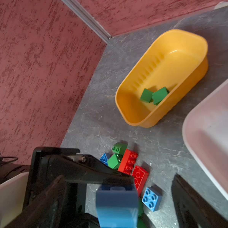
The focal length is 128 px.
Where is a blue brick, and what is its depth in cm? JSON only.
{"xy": [116, 205], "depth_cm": 9.2}
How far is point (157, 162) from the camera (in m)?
0.315
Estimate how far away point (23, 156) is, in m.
0.686
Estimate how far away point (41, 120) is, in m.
0.698
